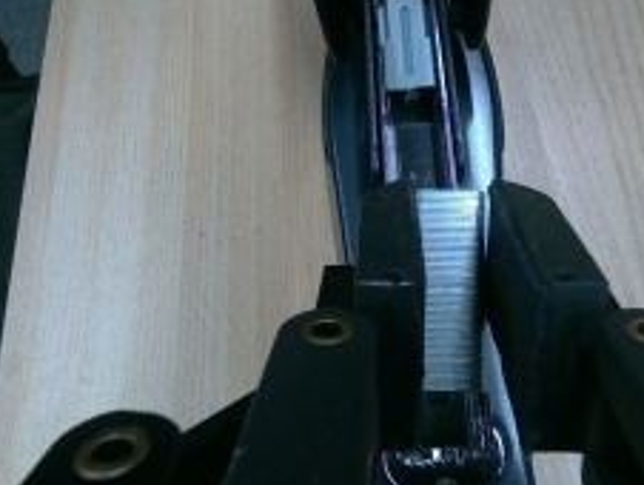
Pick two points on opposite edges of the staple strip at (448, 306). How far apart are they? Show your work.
Physical size ≈ 3.3 cm
Opposite edges: (448, 189), (448, 392)
Apparent size = 392 - 189 = 203 px
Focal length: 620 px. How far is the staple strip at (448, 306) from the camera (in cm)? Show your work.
Distance = focal length · physical size / apparent size = 620 · 3.3 / 203 = 10.1 cm
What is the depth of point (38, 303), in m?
0.179
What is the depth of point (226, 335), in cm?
17.2
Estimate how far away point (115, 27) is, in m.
0.217
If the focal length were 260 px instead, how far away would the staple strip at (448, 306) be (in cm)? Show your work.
Distance = focal length · physical size / apparent size = 260 · 3.3 / 203 = 4.2 cm
